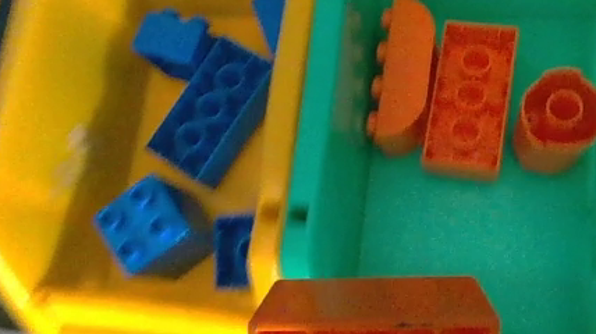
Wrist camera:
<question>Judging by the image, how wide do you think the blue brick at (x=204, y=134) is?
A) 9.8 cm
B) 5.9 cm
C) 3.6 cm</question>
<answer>C) 3.6 cm</answer>
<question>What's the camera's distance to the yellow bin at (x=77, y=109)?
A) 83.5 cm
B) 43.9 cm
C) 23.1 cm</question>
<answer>C) 23.1 cm</answer>
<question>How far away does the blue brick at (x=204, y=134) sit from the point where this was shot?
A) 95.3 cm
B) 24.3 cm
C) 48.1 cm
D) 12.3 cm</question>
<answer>B) 24.3 cm</answer>
